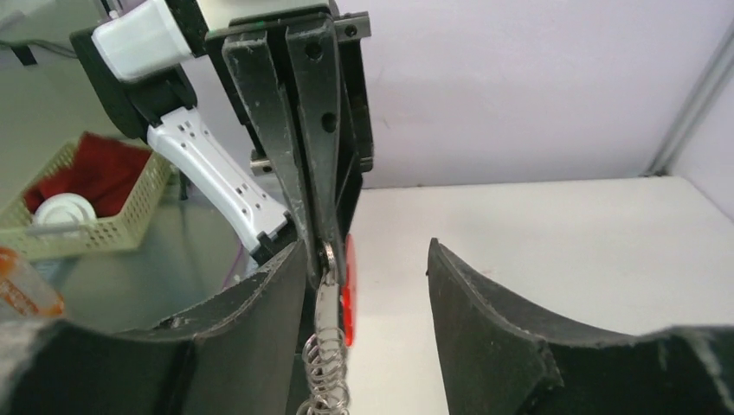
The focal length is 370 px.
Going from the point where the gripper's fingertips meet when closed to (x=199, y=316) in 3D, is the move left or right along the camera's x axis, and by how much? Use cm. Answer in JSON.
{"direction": "left", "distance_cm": 3.3}

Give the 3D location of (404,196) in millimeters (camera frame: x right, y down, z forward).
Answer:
(69, -22, 751)

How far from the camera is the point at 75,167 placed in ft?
2.356

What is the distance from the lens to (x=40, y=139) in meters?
0.816

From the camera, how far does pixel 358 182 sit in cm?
23.4

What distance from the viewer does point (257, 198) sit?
0.480 m

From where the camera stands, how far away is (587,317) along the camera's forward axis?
54.1cm

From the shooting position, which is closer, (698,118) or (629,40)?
(629,40)

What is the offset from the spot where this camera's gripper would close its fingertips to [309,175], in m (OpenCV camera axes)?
(-0.028, -0.033, 0.035)

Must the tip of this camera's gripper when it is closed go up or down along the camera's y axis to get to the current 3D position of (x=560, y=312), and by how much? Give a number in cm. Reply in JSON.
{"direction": "down", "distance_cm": 13.8}

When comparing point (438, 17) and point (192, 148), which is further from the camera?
point (438, 17)

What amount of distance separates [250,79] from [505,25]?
586 mm

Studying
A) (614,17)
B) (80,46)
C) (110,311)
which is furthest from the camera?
(614,17)

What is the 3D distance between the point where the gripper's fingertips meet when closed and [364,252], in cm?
50.2

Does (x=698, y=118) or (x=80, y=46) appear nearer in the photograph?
(x=80, y=46)

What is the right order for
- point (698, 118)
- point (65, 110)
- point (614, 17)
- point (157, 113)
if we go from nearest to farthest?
point (157, 113) → point (614, 17) → point (698, 118) → point (65, 110)

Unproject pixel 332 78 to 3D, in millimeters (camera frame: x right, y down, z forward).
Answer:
(-17, -59, 169)

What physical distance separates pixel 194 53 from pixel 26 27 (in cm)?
46.2

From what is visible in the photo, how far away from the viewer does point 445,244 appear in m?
0.654

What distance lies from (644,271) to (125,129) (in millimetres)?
775

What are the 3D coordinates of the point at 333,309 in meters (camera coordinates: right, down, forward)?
(-0.017, 0.049, 0.179)

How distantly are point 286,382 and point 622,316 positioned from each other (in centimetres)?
59.2

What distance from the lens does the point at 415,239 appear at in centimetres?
66.3

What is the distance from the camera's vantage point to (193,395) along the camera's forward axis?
0.057m

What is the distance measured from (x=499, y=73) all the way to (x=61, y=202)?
0.810 metres

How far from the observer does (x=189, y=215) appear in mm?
721

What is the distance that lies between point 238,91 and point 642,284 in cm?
66.0
